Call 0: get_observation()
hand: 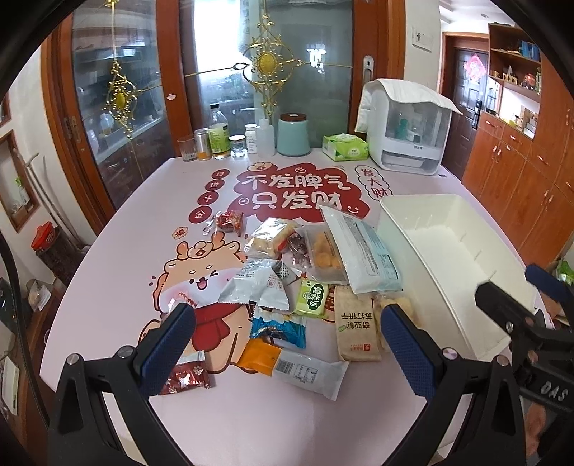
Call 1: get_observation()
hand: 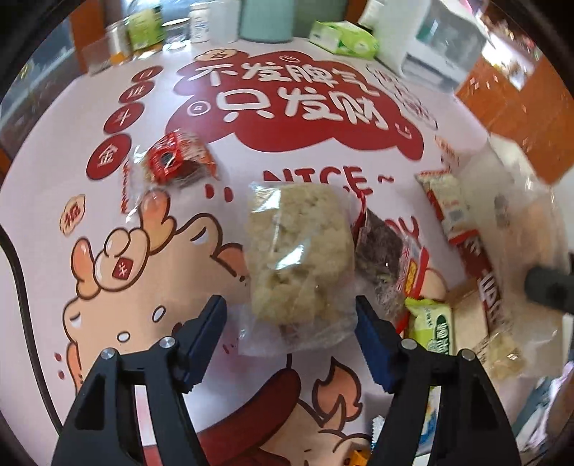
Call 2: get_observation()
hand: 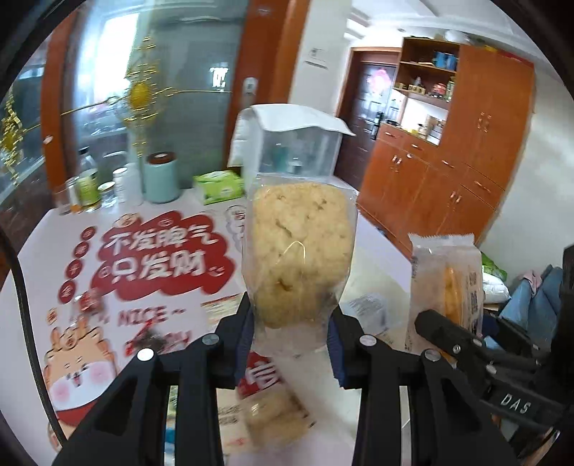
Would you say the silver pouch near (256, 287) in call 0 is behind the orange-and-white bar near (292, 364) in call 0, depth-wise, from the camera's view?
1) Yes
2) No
1
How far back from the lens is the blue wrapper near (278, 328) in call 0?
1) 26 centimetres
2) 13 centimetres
1
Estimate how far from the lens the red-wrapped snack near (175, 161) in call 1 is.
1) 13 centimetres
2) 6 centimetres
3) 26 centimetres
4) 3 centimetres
1
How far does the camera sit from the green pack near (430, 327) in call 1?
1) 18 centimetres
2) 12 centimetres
2
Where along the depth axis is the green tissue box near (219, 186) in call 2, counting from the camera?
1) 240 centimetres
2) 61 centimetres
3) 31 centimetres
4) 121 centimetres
2
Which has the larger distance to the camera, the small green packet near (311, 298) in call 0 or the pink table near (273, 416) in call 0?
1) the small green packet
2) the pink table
1
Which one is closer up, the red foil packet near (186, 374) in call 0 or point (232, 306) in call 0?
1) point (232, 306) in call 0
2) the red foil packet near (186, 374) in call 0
2
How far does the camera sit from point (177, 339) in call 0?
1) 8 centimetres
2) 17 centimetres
1
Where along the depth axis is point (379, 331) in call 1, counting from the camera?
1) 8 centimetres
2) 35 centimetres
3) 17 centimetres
1
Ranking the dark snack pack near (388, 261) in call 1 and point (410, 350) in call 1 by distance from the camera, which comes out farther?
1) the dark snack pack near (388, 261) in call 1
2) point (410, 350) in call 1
1
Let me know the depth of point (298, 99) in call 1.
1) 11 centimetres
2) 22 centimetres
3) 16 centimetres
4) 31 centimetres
2
